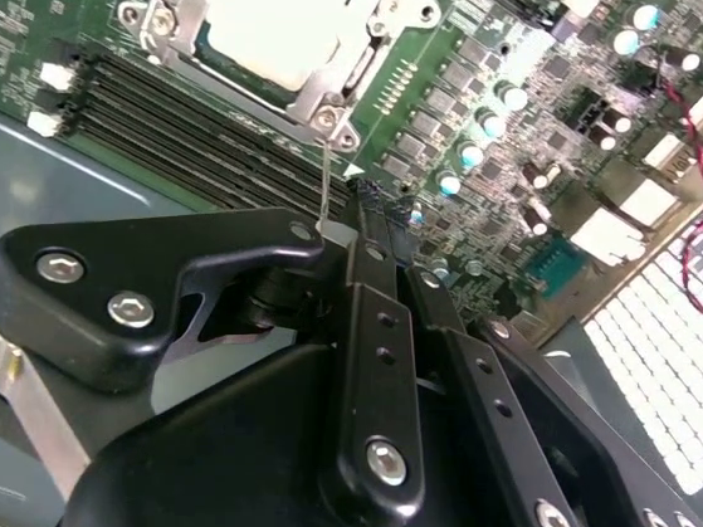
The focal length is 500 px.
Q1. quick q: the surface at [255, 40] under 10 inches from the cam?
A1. Yep

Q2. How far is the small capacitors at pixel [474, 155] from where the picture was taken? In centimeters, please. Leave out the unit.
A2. 19.8

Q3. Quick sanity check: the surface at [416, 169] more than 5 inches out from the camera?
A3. Yep

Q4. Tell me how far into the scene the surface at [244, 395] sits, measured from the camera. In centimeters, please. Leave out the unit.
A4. 7.2

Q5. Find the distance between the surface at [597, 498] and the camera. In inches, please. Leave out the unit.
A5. 3.4

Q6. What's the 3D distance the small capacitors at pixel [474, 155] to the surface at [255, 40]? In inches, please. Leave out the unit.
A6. 3.7

